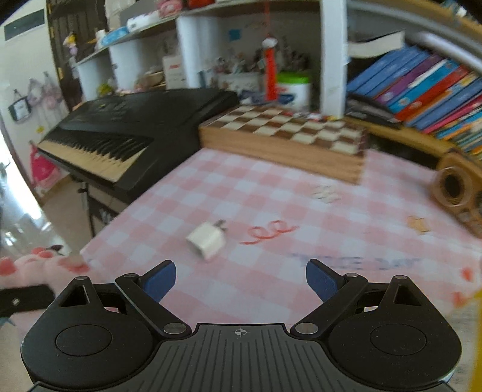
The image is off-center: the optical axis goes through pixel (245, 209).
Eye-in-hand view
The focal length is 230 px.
Operator: Along the camera axes (x right, y down, z forward), how far is the small white charger plug from the camera in each direction? Give signed values in centimeters.
Robot: (-3.5, 3.2, 22.9)
